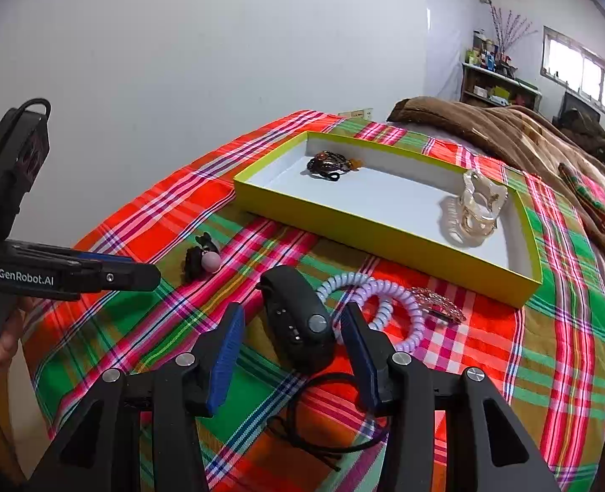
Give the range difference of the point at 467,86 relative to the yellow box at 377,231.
143.9 cm

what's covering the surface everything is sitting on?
A bright multicoloured plaid cloth

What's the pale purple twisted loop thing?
It's a spiral coil hair tie, like a plastic phone cord.

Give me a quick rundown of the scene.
A gripper's two dark jaws reach in from the bottom edge toward a black device, with hair ties and a thin black cord close by. Behind them is a shallow open box with a white inside, holding a dark hair accessory and a pale claw clip. Another gripper pokes in from the left, and there's a brown striped blanket and some shelving at the back of the room.

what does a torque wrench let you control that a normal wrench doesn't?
How tightly a fastener is turned

